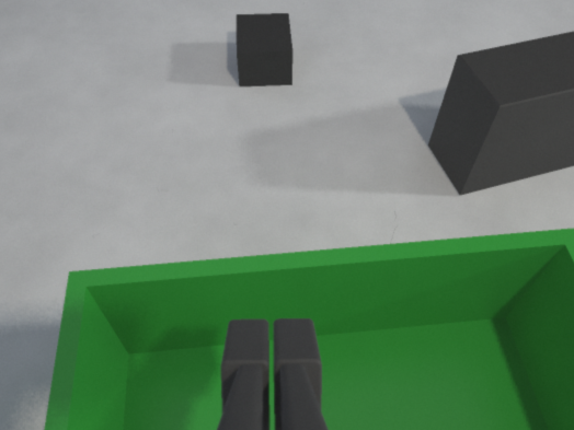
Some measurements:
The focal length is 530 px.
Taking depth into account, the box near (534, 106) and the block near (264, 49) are 170 millimetres apart.
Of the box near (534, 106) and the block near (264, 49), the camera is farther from the block.
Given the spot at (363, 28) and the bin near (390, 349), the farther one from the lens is the spot at (363, 28).
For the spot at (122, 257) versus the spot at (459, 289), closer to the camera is the spot at (459, 289).
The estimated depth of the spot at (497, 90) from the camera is 263 millimetres.
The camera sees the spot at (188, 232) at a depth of 298 millimetres.
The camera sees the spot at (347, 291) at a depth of 224 millimetres.
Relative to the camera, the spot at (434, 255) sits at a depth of 207 millimetres.
